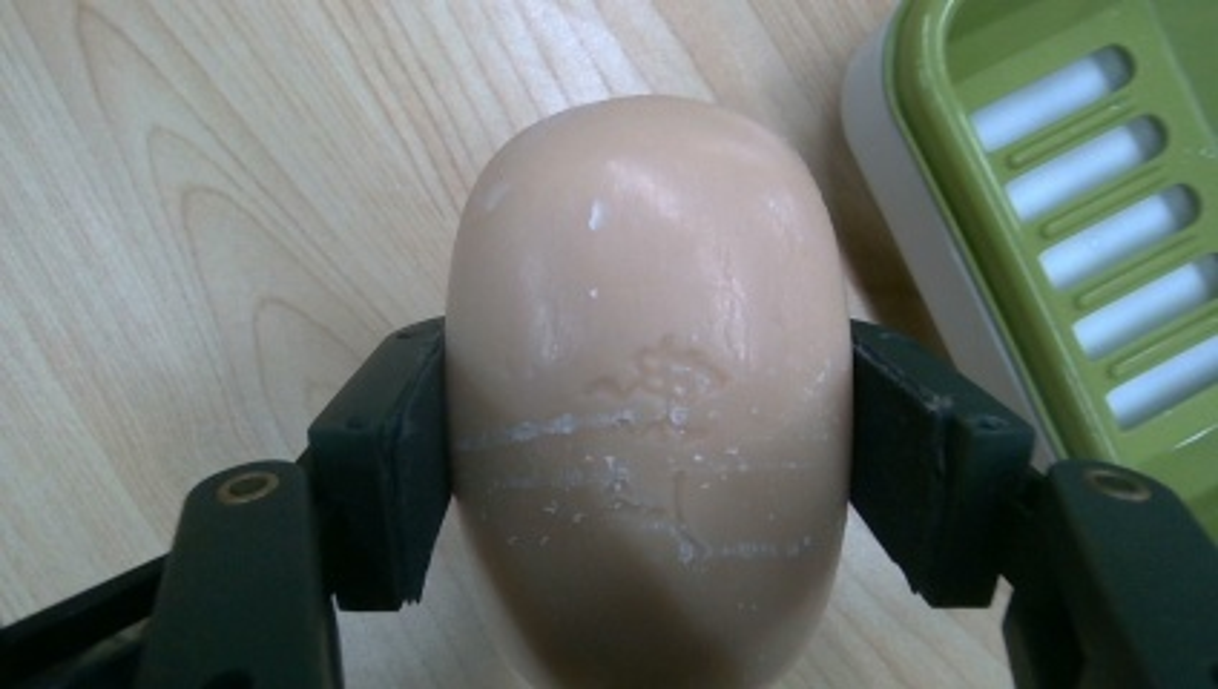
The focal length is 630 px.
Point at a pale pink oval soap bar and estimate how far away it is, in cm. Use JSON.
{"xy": [647, 334], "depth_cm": 7.5}
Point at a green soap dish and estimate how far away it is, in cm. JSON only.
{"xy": [1029, 107], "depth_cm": 13.9}
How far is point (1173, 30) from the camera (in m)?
0.138
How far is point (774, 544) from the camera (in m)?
0.079
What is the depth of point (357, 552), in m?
0.070
